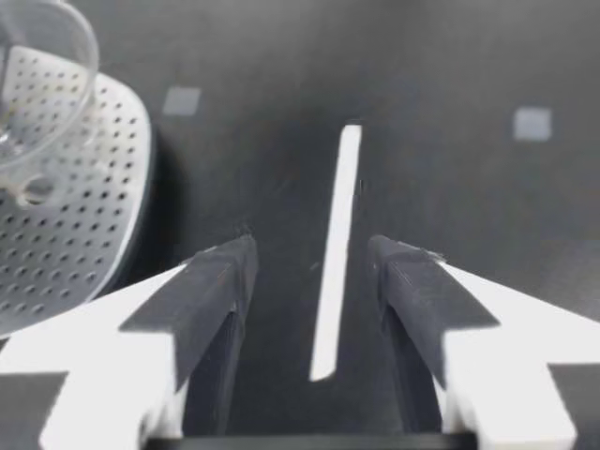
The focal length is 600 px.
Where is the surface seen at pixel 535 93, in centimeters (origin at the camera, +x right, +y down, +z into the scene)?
(13.0, -7.7, 35.8)

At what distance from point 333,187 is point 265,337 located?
0.093m

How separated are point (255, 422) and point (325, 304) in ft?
0.226

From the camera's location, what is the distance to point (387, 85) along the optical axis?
36.5 cm

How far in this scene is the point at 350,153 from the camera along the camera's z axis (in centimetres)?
34.9

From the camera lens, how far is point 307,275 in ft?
1.059

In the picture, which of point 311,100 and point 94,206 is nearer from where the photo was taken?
point 94,206

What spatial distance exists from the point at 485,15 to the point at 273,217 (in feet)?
0.621

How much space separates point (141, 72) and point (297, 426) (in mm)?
235

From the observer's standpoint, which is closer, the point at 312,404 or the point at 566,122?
the point at 312,404

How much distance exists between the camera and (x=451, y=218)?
33.1 cm

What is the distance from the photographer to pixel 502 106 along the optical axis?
1.168 feet

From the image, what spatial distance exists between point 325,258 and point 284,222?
0.103ft

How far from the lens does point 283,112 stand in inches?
14.22

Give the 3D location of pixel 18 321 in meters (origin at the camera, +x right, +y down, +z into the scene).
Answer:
(-0.146, 0.048, 0.289)

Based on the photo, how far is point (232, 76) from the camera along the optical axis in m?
0.372

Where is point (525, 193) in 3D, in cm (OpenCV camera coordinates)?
(11.6, -1.6, 33.5)

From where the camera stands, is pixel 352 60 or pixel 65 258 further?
pixel 352 60

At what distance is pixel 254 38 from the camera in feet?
1.254

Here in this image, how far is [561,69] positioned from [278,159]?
0.180m

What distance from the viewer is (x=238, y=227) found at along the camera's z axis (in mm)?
335
